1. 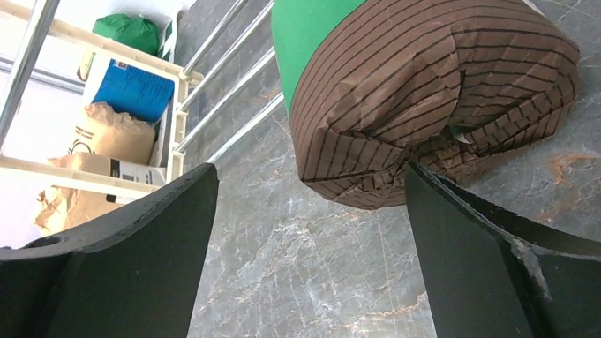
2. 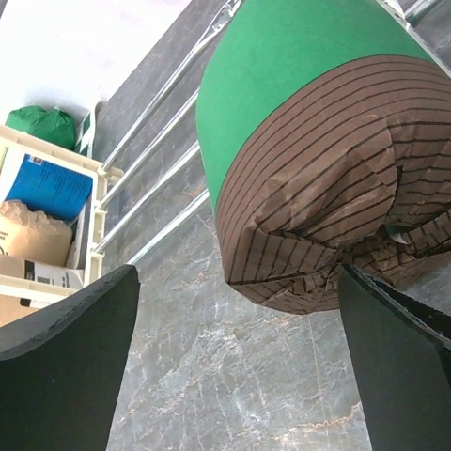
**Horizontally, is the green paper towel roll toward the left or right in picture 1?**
right

